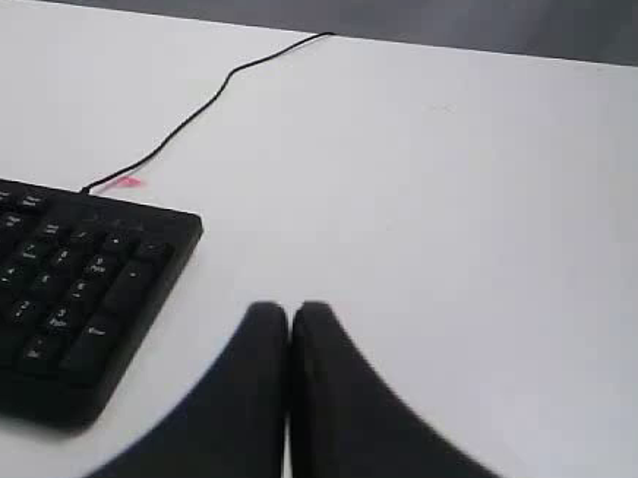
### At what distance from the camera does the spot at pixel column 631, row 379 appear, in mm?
347 mm.

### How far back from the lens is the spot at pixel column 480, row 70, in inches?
It's roughly 24.1 in from the lens.

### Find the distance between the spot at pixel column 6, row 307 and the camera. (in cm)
Approximately 32.1 cm.

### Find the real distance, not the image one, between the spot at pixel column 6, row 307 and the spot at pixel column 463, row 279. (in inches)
I'd say 9.0 in.

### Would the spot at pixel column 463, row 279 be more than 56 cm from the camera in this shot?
No.

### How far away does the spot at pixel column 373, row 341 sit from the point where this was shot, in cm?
It's roughly 35.2 cm from the lens.

